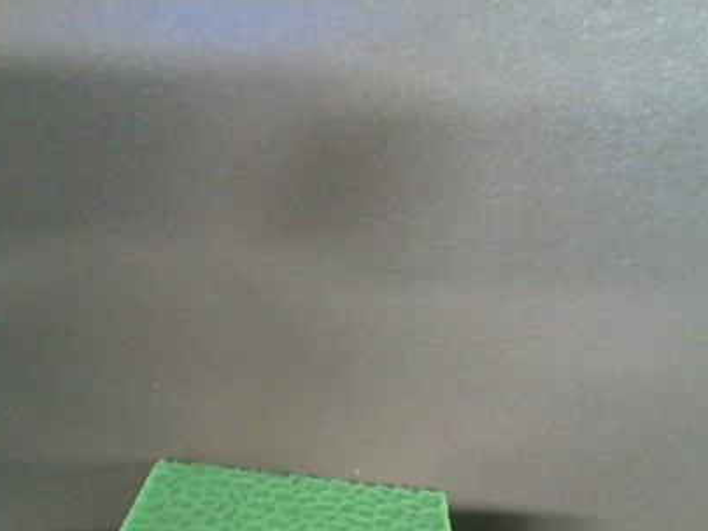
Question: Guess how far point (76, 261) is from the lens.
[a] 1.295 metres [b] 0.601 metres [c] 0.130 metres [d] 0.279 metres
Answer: [c]

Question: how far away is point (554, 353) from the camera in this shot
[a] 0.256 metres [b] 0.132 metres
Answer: [b]

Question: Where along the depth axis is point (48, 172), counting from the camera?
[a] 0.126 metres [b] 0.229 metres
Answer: [a]

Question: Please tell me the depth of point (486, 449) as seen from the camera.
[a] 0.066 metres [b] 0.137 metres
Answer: [b]

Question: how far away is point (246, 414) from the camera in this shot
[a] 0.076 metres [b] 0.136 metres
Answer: [b]

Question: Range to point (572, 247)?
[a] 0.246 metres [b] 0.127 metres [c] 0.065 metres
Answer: [b]

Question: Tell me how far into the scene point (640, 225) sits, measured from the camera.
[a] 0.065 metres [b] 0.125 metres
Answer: [b]

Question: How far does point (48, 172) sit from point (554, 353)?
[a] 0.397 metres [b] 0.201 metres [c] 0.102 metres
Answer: [c]

